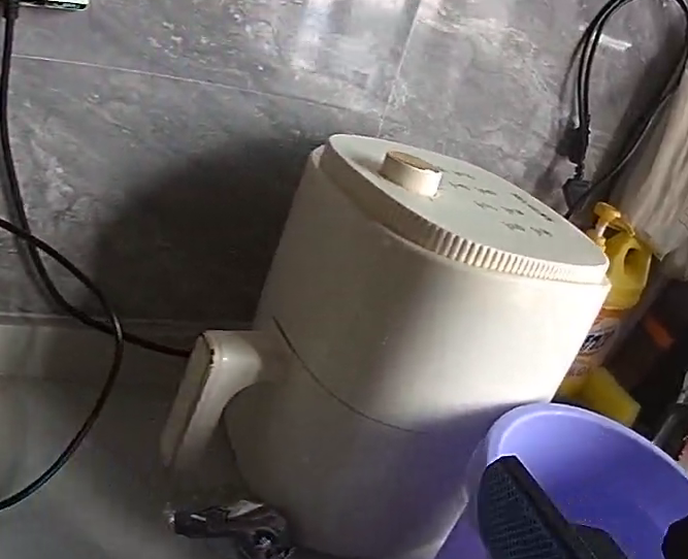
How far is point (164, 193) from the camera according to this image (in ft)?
1.559

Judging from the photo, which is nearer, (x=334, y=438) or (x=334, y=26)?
(x=334, y=438)

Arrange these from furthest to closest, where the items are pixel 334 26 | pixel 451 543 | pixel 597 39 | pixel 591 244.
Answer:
pixel 597 39 → pixel 334 26 → pixel 591 244 → pixel 451 543

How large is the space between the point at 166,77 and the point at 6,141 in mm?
123

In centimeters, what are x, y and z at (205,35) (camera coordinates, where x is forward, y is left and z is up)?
(42.6, 9.4, 17.6)

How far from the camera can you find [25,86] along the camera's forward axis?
382mm

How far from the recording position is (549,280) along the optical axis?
0.356 m

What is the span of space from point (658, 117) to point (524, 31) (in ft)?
0.740

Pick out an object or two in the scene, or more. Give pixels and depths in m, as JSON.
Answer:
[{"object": "cream appliance", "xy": [407, 350], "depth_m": 0.355}]

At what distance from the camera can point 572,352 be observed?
42.1 centimetres

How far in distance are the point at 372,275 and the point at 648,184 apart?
0.461 meters

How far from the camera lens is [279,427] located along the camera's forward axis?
420 mm

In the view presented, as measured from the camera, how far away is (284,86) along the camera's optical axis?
0.475m

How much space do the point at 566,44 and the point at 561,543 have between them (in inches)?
23.42

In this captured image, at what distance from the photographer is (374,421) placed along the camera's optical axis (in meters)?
0.374

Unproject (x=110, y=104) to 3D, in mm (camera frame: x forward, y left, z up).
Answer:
(419, 163, 127)

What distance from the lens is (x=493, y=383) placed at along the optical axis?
0.377 meters

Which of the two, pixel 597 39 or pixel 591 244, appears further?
pixel 597 39
